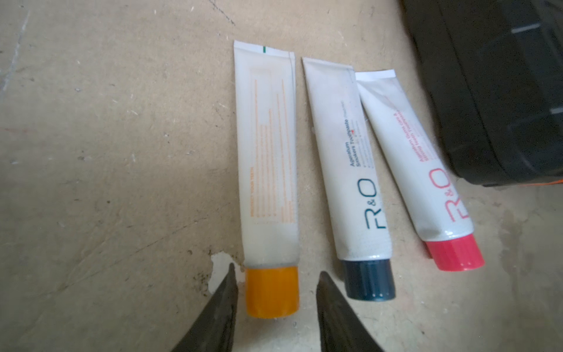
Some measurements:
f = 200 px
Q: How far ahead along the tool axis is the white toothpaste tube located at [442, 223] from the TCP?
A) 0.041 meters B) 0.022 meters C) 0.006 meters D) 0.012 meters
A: A) 0.041 meters
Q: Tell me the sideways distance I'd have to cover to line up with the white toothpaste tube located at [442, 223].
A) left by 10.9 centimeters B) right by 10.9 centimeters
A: B) right by 10.9 centimeters
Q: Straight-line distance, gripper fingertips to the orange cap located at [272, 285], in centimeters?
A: 0.6 centimeters
